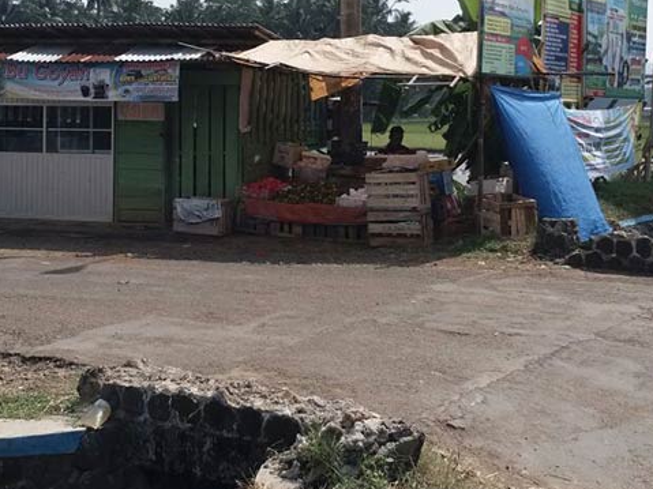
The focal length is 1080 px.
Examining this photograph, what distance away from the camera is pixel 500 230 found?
46.6 feet

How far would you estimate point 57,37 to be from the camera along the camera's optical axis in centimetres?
1676

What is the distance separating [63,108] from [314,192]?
4.50m

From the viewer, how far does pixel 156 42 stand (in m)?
16.2

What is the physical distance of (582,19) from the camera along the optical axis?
66.6ft

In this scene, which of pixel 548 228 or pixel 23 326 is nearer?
pixel 23 326

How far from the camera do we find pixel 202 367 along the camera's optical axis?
7827 millimetres

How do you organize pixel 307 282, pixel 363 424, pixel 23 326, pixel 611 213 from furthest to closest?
1. pixel 611 213
2. pixel 307 282
3. pixel 23 326
4. pixel 363 424

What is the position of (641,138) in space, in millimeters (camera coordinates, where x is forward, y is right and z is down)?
(24288, 7051, -2384)

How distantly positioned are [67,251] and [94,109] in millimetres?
3222

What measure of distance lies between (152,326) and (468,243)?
230 inches

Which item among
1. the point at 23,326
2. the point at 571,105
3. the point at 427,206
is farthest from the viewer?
the point at 571,105

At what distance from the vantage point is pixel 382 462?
213 inches

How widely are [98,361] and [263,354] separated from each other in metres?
1.24

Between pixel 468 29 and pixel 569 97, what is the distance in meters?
2.55

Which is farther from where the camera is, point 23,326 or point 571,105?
point 571,105

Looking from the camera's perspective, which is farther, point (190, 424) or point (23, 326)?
point (23, 326)

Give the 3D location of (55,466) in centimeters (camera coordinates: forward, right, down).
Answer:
(657, -166, 136)

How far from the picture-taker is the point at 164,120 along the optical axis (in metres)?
16.3

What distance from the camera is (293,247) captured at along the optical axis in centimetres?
1465

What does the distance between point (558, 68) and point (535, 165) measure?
16.5 feet

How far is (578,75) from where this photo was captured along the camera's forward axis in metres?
17.5

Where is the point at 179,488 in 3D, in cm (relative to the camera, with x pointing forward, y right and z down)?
(707, -97, 160)
